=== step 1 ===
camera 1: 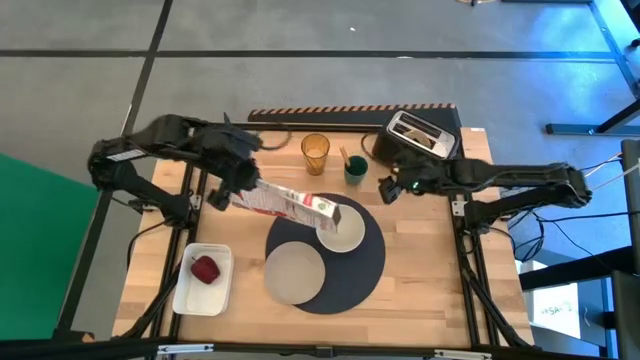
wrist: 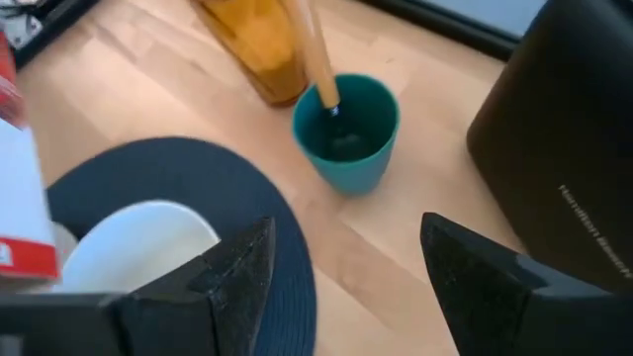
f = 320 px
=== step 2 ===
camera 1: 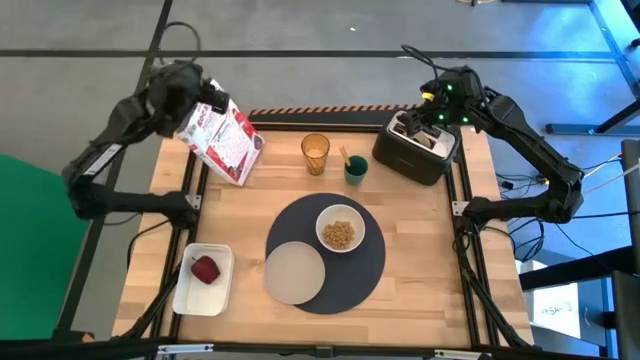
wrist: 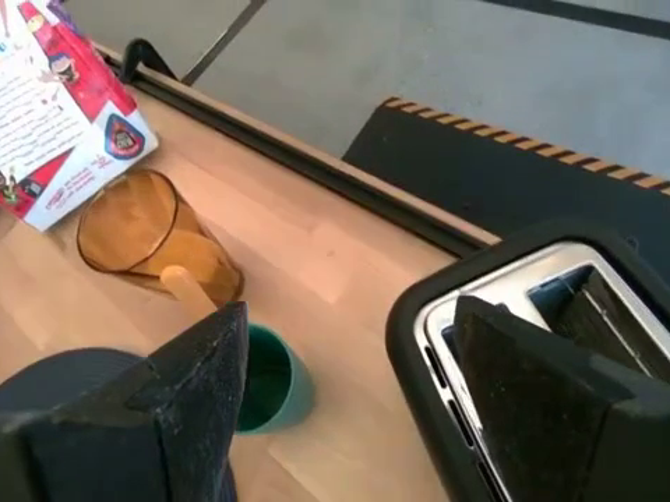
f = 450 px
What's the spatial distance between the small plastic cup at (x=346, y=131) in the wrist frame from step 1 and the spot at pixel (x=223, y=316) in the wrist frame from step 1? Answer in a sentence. I'd say 9.6 in.
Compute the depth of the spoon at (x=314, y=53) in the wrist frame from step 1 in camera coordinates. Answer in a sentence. It's 9.0 in away.
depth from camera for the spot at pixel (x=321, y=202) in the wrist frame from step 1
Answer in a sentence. That's 12.6 in.
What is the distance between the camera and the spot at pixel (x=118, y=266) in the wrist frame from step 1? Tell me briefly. Estimated at 11.6 in.
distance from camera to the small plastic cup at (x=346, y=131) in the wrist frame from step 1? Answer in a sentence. It's about 11.5 in away.
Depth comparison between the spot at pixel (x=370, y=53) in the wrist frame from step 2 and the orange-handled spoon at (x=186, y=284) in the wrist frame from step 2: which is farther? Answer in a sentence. That would be the spot at pixel (x=370, y=53) in the wrist frame from step 2.
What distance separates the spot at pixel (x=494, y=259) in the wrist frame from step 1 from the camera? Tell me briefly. Maybe 2.8 in.
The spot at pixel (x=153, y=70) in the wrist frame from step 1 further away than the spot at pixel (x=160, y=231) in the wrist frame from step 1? yes
